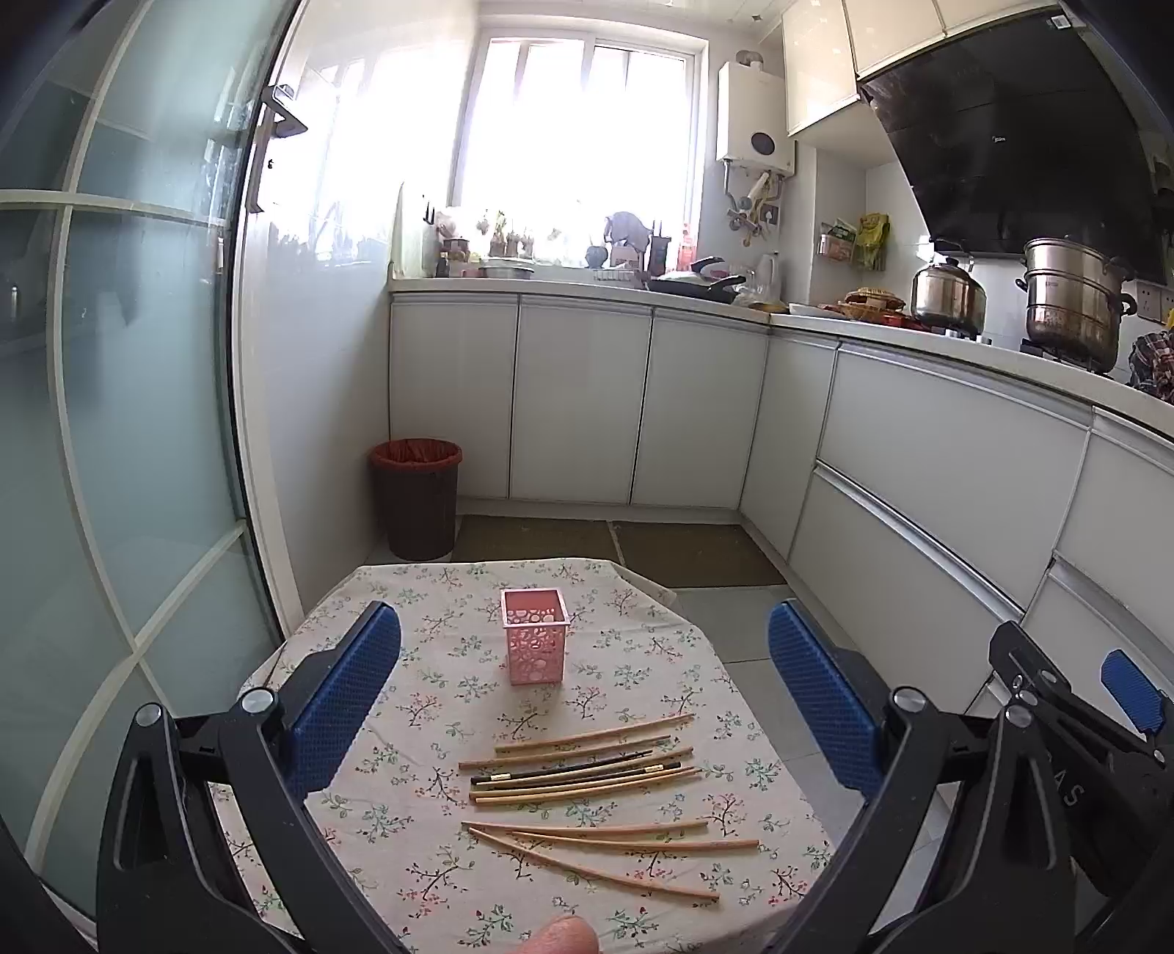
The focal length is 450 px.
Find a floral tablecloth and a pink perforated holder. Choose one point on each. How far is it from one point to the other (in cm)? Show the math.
Floral tablecloth: at (412, 734), depth ≈ 42.7 cm
Pink perforated holder: at (534, 635), depth ≈ 50.5 cm
Gap in the image plane ≈ 17.4 cm
Depth gap = 50.5 - 42.7 = 7.8 cm
Distance = √(gap in the image plane² + depth gap²) = √(17.4² + 7.8²) = 19.1 cm
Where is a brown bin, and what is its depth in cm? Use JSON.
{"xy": [414, 494], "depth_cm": 115.0}
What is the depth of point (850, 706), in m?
0.069
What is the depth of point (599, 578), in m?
0.759
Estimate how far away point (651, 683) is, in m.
0.552
